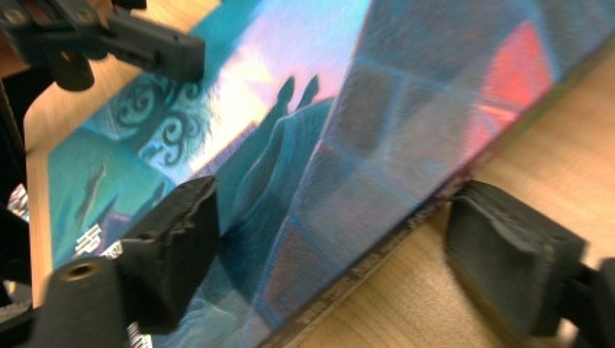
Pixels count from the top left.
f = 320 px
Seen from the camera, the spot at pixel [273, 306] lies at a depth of 3.2 in.
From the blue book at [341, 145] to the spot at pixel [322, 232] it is 1.0 in.
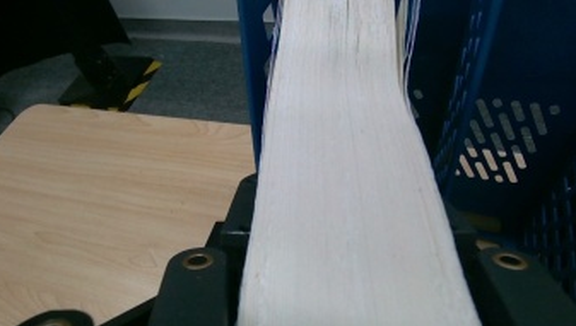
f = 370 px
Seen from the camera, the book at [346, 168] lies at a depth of 3.3 in.
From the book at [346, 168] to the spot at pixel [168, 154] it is 15.2 in.
